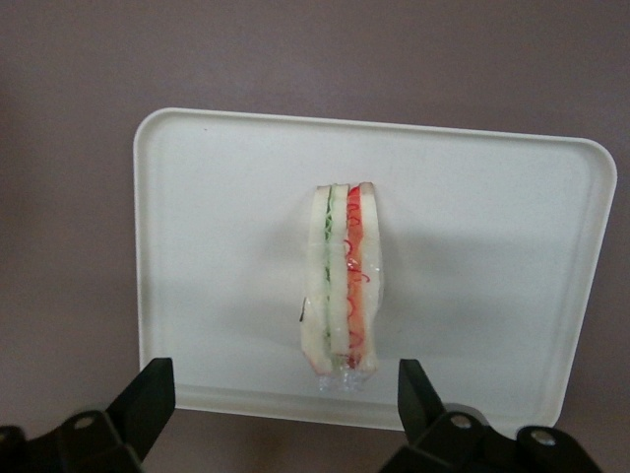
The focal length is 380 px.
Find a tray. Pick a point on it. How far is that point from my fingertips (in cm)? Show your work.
Where the fingertips would meet: pixel (289, 364), depth ≈ 16.3 cm
Tray: pixel (493, 217), depth ≈ 31.1 cm
Ahead = object depth − fingertip depth = 31.1 − 16.3 = 14.8 cm
Right of the fingertips ≈ 15.6 cm
Down from the fingertips ≈ -7.2 cm
Distance = √(ahead² + right² + down²) = √(14.8² + 15.6² + (-7.2)²) = 22.7 cm
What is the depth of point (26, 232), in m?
0.336
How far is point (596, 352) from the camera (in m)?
0.331
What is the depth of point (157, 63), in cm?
30.1
